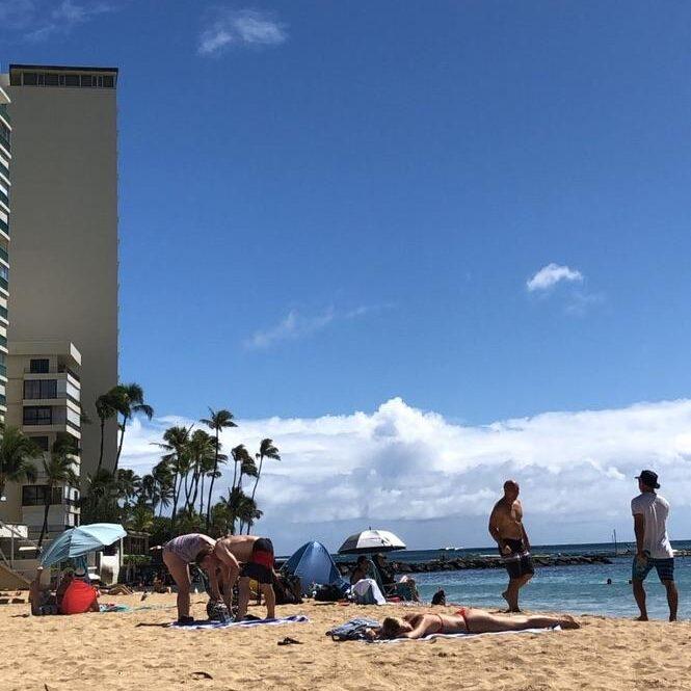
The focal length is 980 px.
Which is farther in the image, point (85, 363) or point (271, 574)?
point (85, 363)

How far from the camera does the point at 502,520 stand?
1195 cm

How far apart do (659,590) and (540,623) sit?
26.6 m

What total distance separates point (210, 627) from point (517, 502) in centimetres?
402

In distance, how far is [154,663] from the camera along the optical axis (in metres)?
8.32

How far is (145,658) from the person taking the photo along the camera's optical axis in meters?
8.68

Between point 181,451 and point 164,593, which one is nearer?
point 164,593

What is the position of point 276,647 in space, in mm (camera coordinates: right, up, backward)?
(-646, -2847, -9250)

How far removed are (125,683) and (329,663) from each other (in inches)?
65.8

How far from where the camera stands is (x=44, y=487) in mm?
62812

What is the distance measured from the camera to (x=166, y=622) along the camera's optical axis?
42.6 ft

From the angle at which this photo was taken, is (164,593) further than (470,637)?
Yes

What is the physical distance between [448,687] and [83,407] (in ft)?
239

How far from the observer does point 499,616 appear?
9734 mm

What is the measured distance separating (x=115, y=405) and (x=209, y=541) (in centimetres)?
5986

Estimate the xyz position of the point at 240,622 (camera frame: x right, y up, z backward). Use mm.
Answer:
(-1265, -3345, -11844)

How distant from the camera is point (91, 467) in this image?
75625mm

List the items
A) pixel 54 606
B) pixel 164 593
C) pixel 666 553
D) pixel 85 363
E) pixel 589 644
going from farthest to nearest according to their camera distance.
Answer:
pixel 85 363
pixel 164 593
pixel 54 606
pixel 666 553
pixel 589 644

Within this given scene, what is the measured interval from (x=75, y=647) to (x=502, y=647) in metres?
4.37

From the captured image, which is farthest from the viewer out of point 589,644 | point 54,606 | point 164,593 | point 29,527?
point 29,527

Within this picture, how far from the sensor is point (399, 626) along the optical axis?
9.30 meters

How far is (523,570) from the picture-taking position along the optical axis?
38.8 feet

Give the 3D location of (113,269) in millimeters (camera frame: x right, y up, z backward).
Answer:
(-18679, 6115, -79188)
